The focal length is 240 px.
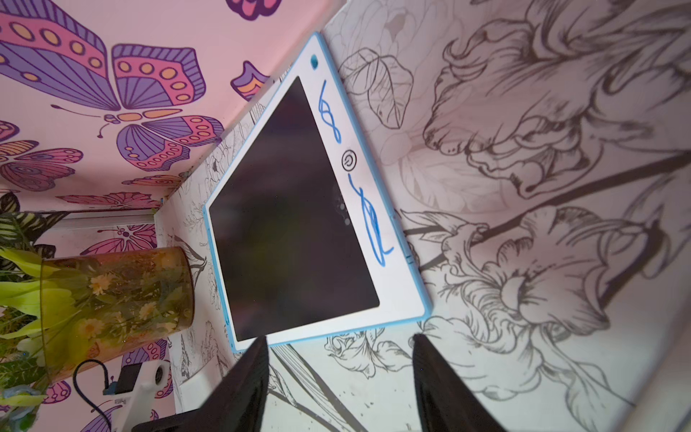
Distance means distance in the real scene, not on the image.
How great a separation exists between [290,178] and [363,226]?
86 mm

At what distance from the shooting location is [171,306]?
1.302 feet

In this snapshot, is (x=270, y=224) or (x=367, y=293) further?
(x=270, y=224)

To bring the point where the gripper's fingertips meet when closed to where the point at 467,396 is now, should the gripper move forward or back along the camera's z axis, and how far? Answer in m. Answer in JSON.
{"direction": "back", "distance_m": 0.030}

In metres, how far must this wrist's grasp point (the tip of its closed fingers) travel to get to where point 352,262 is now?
0.072

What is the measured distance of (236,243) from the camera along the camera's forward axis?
0.286m

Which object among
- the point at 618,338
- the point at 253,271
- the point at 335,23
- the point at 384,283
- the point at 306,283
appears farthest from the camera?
the point at 253,271

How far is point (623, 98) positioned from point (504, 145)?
1.37 inches

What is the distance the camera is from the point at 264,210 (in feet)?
0.790

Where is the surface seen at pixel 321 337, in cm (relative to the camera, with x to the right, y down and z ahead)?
(-1.5, 9.3, 19.4)

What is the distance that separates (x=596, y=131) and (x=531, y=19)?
49 millimetres

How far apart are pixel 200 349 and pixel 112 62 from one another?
15.52 inches

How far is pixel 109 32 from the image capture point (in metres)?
0.183

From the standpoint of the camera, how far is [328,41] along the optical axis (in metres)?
0.171

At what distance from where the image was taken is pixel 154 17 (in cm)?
17.9

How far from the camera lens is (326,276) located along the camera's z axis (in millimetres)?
184

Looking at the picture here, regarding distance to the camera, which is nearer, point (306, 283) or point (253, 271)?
point (306, 283)

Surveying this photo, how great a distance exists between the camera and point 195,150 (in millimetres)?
385

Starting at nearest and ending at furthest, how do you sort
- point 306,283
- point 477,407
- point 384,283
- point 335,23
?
point 477,407 < point 384,283 < point 335,23 < point 306,283

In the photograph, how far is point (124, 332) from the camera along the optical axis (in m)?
0.357

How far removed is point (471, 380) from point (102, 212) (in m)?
0.795

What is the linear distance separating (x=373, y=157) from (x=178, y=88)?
230 millimetres

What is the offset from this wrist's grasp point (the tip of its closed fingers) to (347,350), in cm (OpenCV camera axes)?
(0.5, 4.3, 8.1)

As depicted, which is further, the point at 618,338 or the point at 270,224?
the point at 270,224

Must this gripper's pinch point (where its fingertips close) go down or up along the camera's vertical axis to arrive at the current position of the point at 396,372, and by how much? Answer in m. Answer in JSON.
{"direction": "down", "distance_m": 0.041}

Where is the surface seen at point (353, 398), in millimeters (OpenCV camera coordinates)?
(10, 125, 174)

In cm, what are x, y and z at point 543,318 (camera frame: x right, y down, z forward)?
(8.3, 4.0, 9.9)
